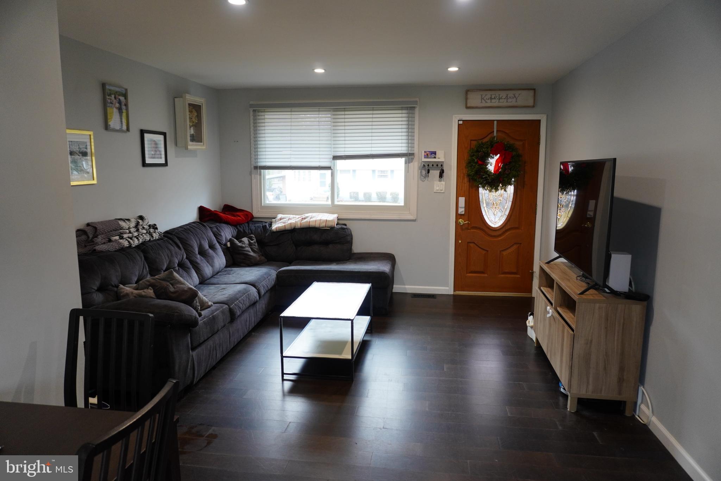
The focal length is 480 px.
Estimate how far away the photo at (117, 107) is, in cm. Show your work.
Opposite edges: (114, 84), (118, 131)
Physical size ≈ 39.4 cm
Size in the image = √((118 − 114)² + (131 − 84)²) = 47 px
Distance = focal length × physical size / size in the image = 480 × 39.4 / 47 = 402.4 cm
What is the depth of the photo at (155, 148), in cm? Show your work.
Opposite edges: (153, 130), (153, 166)
Physical size ≈ 34.4 cm
Size in the image = 166 − 130 = 36 px
Distance = focal length × physical size / size in the image = 480 × 34.4 / 36 = 458.7 cm
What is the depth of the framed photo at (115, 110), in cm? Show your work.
Opposite edges: (114, 84), (117, 131)
Physical size ≈ 39.6 cm
Size in the image = √((117 − 114)² + (131 − 84)²) = 47 px
Distance = focal length × physical size / size in the image = 480 × 39.6 / 47 = 404.4 cm
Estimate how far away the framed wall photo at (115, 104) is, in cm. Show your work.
Opposite edges: (114, 84), (117, 131)
Physical size ≈ 39.3 cm
Size in the image = √((117 − 114)² + (131 − 84)²) = 47 px
Distance = focal length × physical size / size in the image = 480 × 39.3 / 47 = 401.4 cm
